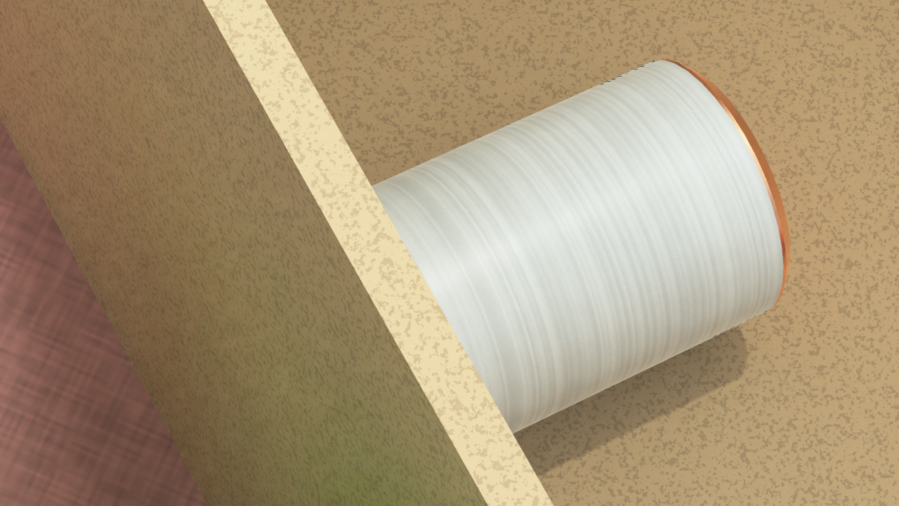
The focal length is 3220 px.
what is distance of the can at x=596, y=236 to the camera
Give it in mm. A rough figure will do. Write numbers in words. Eight hundred seventeen millimetres
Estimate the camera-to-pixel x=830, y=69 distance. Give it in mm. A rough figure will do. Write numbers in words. Nine hundred twenty-nine millimetres
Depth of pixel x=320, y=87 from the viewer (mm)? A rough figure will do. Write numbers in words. Nine hundred two millimetres
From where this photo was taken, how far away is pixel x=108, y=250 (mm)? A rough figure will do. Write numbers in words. Eight hundred thirty-five millimetres
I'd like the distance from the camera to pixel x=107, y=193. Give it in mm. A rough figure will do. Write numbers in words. Eight hundred ten millimetres
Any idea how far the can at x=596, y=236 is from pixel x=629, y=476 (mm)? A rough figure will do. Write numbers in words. Eighty-five millimetres
